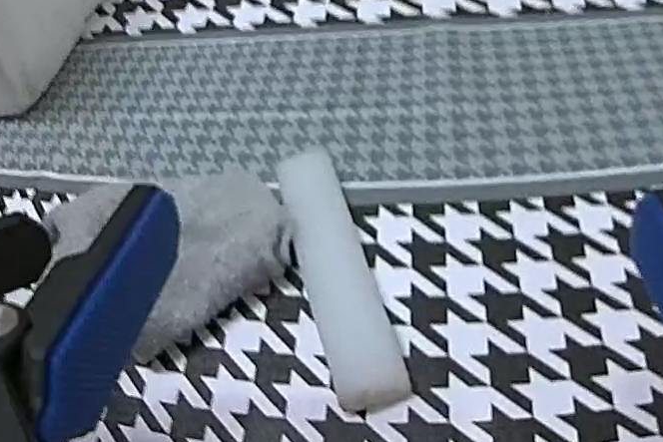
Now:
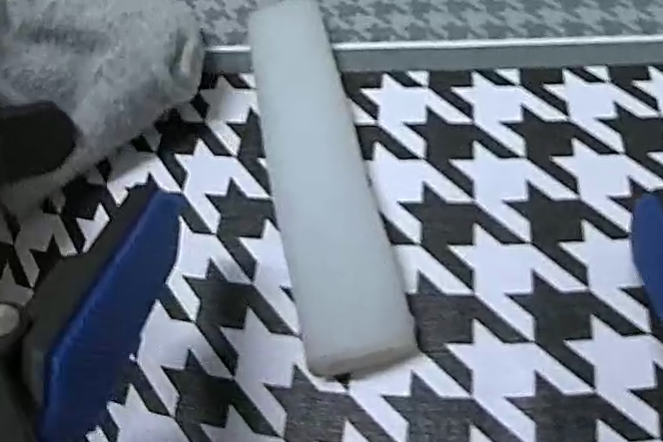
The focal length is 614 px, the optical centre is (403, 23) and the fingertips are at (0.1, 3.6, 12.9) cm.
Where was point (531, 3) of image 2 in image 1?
[488, 150]
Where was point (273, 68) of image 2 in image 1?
[299, 202]
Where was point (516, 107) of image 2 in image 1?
[476, 229]
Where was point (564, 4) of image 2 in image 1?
[512, 150]
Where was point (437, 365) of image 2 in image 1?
[425, 402]
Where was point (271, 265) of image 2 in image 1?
[306, 341]
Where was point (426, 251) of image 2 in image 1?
[415, 329]
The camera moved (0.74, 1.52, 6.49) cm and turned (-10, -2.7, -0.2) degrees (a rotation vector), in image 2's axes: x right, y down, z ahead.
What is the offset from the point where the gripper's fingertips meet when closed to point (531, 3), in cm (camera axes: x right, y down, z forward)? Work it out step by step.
In image 1: (488, 150)
Lens distortion: too large to triangulate
Depth ≈ 18.3 cm
Right of the camera = (x − centre x) × depth ÷ focal length = (531 − 403) × 18.3 ÷ 614 = 3.8 cm
Down from the camera = (y − centre y) × depth ÷ focal length = (3 − 23) × 18.3 ÷ 614 = -0.6 cm
From the fingertips = (right, down, depth) − fingertips = (3.8, -0.6, 18.3) − (0.1, 3.6, 12.9) = (3.7, -4.2, 5.4) cm
Would closing now pinch that exact spot? no
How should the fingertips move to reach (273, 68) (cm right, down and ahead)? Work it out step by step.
In image 1: (299, 202)
Lens distortion: small
Without the rotation = (299, 202) rotated by (10, 2.7, 0.2) degrees = (331, 89)
Disparity in x = 331 − 273 = 58 px
Pixels from centre = 331 − 403 = -72 px
Depth = (focal length × move right − pixels from centre × move ahead) ÷ disparity = (614 × 0.74 − (-72) × 6.49) ÷ 58 = (454.36 − (-467.28)) ÷ 58 = 921.64 ÷ 58 = 15.9 cm
Right of the camera = (x − centre x) × depth ÷ focal length = (273 − 403) × 15.9 ÷ 614 = -3.4 cm
Down from the camera = (y − centre y) × depth ÷ focal length = (68 − 23) × 15.9 ÷ 614 = 1.2 cm
From the fingertips = (right, down, depth) − fingertips = (-3.4, 1.2, 15.9) − (0.1, 3.6, 12.9) = (-3.5, -2.4, 3.0) cm
Would closing now pinch that exact spot? no
